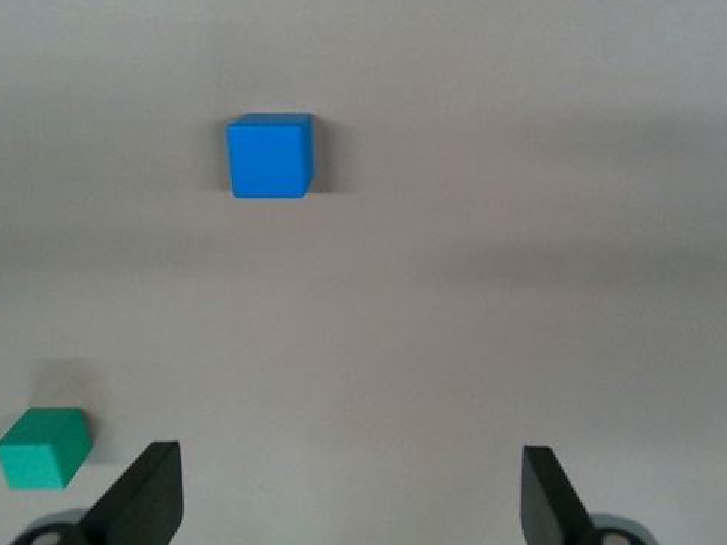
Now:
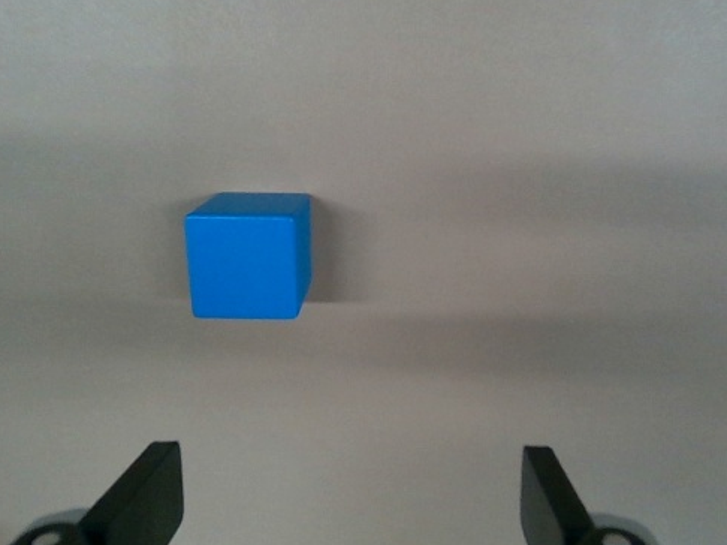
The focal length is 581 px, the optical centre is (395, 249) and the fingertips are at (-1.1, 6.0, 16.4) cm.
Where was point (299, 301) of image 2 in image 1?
[305, 186]
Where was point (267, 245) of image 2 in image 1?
[281, 146]
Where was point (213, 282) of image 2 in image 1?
[245, 171]
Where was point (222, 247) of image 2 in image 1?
[250, 147]
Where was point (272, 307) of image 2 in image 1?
[287, 189]
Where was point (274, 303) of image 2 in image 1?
[288, 185]
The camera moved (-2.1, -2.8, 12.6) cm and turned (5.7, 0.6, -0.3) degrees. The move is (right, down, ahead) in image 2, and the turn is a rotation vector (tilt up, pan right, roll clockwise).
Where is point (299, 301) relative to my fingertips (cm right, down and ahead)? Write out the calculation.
Match in image 1: (305, 186)
Lens distortion: small
Without the rotation = (305, 186) rotated by (-5.7, -0.6, 0.3) degrees = (299, 244)
Disparity in y = 244 - 301 = -57 px
Pixels from centre = 244 - 249 = -5 px
Depth = (focal length * move down - pixels from centre * move ahead) / disparity = (581 * (-2.8) - (-5) * 12.6) / (-57) = (-1626.8 - (-63)) / (-57) = -1563.8 / (-57) = 27.4 cm
Right of the camera = (x - centre x) * depth / focal length = (299 - 395) * 27.4 / 581 = -4.5 cm
Down from the camera = (y - centre y) * depth / focal length = (301 - 249) * 27.4 / 581 = 2.5 cm
From the fingertips = (right, down, depth) - fingertips = (-4.5, 2.5, 27.4) - (-1.1, 6.0, 16.4) = (-3.4, -3.5, 11.0) cm
Between the fingers? no
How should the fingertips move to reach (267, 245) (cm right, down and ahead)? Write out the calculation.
Match in image 1: (281, 146)
Lens distortion: small
Without the rotation = (281, 146) rotated by (-5.7, -0.6, 0.3) degrees = (277, 204)
Disparity in y = 204 - 245 = -41 px
Pixels from centre = 204 - 249 = -45 px
Depth = (focal length * move down - pixels from centre * move ahead) / disparity = (581 * (-2.8) - (-45) * 12.6) / (-41) = (-1626.8 - (-567)) / (-41) = -1059.8 / (-41) = 25.8 cm
Right of the camera = (x - centre x) * depth / focal length = (267 - 395) * 25.8 / 581 = -5.7 cm
Down from the camera = (y - centre y) * depth / focal length = (245 - 249) * 25.8 / 581 = -0.2 cm
From the fingertips = (right, down, depth) - fingertips = (-5.7, -0.2, 25.8) - (-1.1, 6.0, 16.4) = (-4.6, -6.2, 9.4) cm
Between the fingers? no
